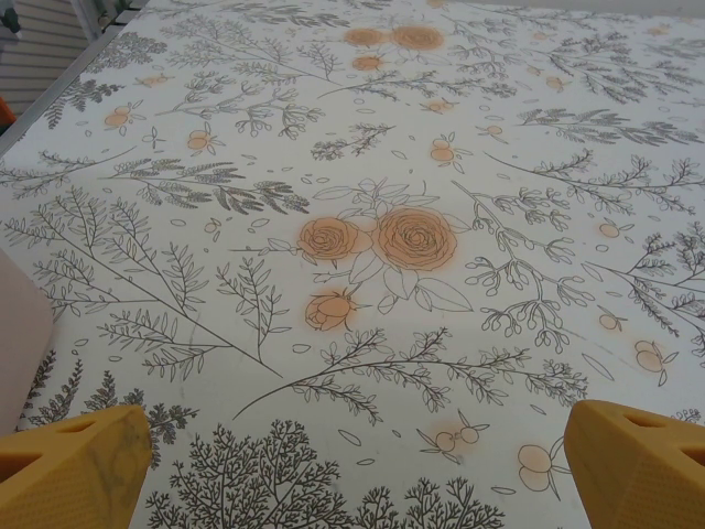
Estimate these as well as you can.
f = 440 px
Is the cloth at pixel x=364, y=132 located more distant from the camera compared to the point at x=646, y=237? Yes.
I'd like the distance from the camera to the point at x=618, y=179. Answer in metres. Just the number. 0.236
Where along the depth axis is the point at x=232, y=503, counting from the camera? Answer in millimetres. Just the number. 139
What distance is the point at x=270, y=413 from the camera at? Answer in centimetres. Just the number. 15.6
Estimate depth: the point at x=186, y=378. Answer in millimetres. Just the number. 164
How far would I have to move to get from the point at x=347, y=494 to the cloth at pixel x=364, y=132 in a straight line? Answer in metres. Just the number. 0.193
